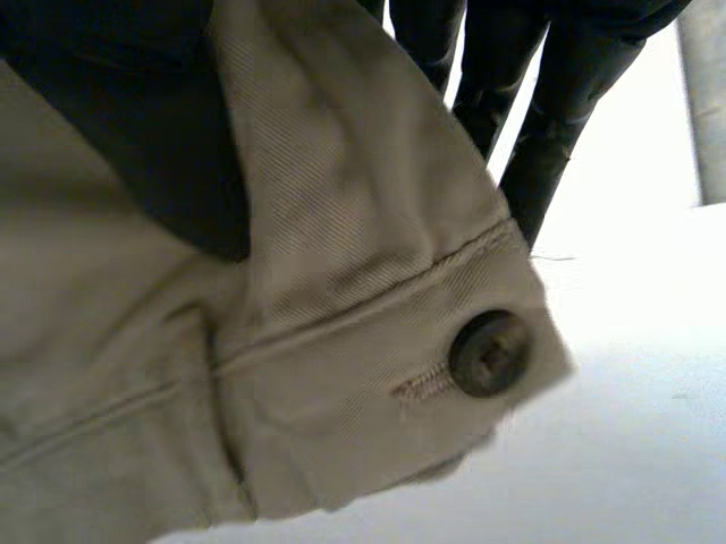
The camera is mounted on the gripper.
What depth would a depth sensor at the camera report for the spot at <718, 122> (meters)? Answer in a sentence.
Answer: The depth is 0.649 m.
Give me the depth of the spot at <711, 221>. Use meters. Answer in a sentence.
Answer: It's 0.577 m away.
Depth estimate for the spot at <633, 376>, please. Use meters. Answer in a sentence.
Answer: The spot at <633, 376> sits about 0.283 m away.
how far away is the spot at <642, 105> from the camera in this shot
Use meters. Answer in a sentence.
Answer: It's about 0.648 m away.
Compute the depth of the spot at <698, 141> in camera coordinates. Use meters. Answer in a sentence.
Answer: That's 0.680 m.
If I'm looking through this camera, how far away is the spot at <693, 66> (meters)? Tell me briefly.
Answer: Looks like 0.653 m.
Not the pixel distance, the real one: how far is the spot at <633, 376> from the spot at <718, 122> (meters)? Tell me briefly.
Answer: Roughly 0.582 m in a straight line.
